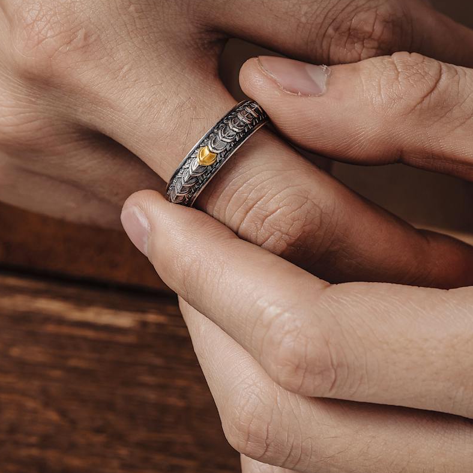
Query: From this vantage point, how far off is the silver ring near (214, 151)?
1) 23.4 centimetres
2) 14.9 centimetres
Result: 2) 14.9 centimetres
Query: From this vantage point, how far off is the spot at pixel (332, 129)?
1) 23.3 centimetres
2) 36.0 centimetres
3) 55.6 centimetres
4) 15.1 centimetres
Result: 4) 15.1 centimetres
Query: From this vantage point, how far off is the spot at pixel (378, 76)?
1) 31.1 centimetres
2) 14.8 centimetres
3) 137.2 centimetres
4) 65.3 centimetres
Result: 2) 14.8 centimetres
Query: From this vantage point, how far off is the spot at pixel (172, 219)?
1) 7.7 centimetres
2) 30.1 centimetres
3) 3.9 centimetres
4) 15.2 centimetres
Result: 4) 15.2 centimetres
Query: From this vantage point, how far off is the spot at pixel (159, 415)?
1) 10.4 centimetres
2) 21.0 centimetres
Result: 2) 21.0 centimetres
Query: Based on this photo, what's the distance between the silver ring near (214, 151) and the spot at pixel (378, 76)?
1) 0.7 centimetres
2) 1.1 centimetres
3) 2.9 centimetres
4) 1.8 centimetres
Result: 3) 2.9 centimetres
